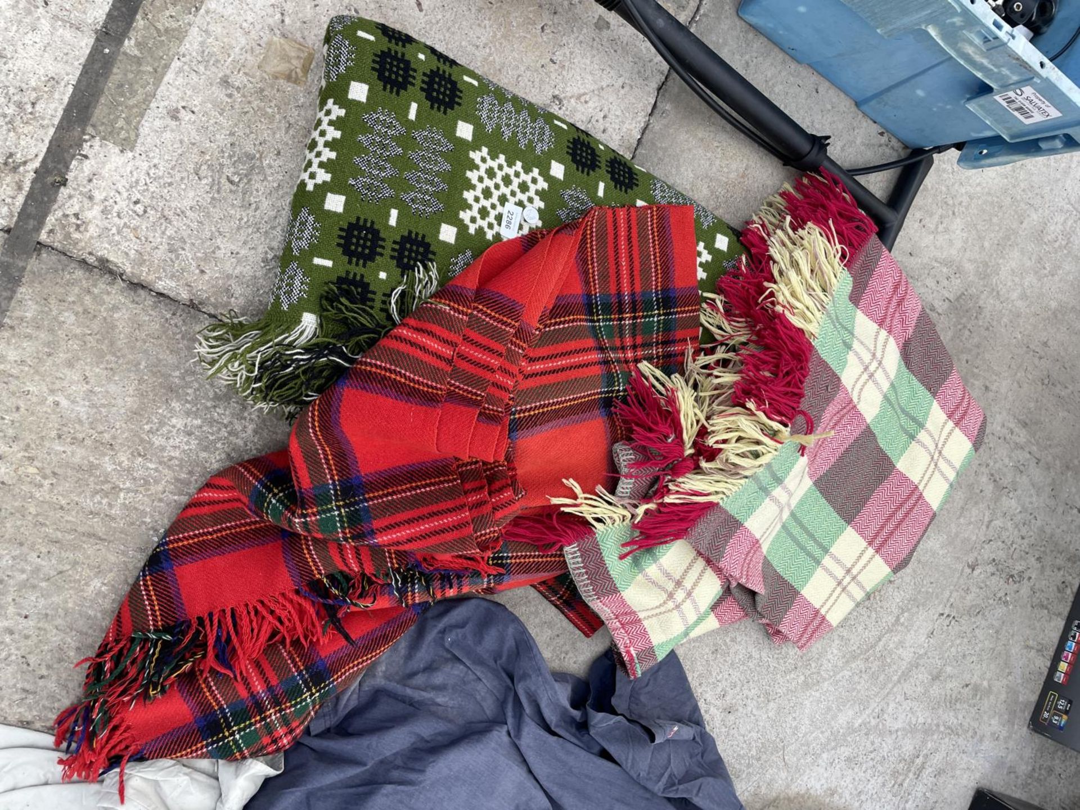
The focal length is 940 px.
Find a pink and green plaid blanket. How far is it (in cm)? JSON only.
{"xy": [807, 457], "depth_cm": 104.5}
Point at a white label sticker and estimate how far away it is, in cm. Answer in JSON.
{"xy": [1028, 105], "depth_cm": 95.1}
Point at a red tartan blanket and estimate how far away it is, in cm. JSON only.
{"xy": [390, 496], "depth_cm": 87.1}
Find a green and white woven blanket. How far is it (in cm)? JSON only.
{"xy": [414, 206], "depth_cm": 90.5}
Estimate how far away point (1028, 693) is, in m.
1.35
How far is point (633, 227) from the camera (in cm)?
97.7
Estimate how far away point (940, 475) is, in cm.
114.4
